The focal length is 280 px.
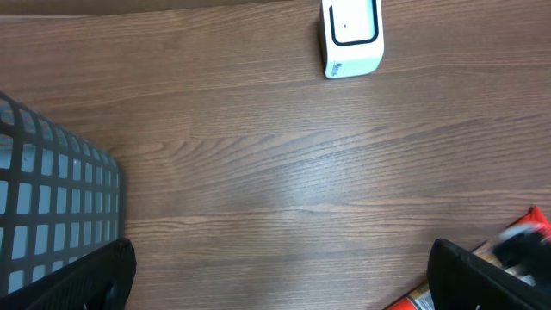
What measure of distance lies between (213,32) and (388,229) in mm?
455

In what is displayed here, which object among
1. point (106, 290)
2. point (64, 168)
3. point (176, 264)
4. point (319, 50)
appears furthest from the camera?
point (319, 50)

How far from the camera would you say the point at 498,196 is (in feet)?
1.460

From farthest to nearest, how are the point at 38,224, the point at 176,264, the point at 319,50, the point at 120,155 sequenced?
the point at 319,50 > the point at 120,155 > the point at 176,264 > the point at 38,224

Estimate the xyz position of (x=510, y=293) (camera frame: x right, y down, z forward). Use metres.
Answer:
(0.051, 0.030, 0.061)

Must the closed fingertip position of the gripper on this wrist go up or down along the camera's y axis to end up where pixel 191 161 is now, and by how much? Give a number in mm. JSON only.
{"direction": "up", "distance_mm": 25}

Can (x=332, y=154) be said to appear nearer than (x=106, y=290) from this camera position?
No

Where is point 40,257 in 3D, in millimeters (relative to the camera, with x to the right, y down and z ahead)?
(-215, 91, 250)

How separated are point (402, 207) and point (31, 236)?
461 millimetres

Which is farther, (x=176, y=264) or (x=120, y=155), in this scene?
(x=120, y=155)

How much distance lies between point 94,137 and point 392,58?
53.6cm

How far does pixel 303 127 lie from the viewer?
18.59 inches

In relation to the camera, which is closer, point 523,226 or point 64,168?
point 64,168

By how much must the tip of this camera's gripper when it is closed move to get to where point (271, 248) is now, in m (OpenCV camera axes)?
(-0.009, 0.110, 0.338)

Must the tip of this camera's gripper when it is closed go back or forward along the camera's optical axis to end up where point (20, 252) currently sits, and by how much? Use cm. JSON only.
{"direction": "forward", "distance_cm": 13.4}

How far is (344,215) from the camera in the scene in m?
0.442

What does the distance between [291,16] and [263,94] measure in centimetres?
16.1

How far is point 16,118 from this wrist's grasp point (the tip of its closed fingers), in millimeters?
276

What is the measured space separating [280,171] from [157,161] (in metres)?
0.205

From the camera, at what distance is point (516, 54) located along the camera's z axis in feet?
1.624

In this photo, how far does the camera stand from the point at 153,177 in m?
0.458

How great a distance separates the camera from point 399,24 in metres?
0.509

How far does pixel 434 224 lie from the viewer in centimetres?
43.8

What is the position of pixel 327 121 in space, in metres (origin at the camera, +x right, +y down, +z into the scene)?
(0.084, -0.058, 0.473)

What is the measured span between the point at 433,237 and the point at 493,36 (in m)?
0.381

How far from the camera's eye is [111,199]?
39.7cm

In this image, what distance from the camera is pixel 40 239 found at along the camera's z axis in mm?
252
